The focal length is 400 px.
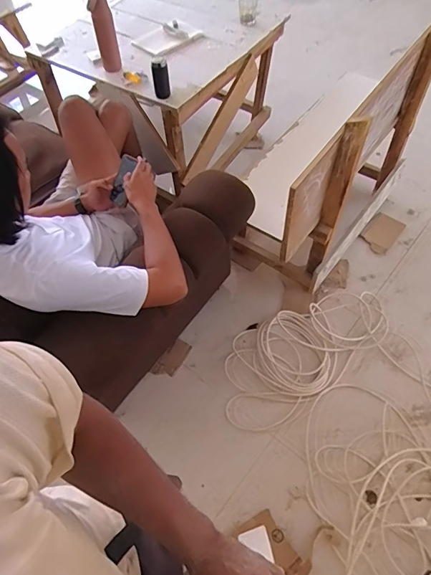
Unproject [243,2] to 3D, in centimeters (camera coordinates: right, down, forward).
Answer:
(12.1, -121.8, 173.1)

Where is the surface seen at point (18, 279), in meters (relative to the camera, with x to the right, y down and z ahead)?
(-0.427, -0.018, 0.874)

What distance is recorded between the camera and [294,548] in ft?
4.046

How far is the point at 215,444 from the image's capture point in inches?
56.58

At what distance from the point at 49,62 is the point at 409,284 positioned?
174.8 centimetres

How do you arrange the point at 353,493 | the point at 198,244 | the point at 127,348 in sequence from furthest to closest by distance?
the point at 353,493 > the point at 198,244 > the point at 127,348

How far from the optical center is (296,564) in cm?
120.6

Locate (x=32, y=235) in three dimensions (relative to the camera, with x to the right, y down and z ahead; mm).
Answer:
(-441, -125, 975)

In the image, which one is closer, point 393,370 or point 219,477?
point 219,477

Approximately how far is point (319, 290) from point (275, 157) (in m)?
0.573

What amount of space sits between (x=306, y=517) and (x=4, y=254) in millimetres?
1165

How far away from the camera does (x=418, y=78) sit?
151.3 cm

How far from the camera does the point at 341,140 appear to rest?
1.124 m

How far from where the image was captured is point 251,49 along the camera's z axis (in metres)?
1.647

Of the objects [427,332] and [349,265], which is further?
[349,265]

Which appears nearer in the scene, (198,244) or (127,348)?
(127,348)

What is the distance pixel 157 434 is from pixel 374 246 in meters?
1.247

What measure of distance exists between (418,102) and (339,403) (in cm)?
120.2

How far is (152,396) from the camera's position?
1521 millimetres

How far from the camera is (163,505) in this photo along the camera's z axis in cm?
44.0

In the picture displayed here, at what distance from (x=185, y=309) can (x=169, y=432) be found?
1.761 ft

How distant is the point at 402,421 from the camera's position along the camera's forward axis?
141.4 centimetres

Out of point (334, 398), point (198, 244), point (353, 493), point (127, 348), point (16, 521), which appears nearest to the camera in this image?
point (16, 521)
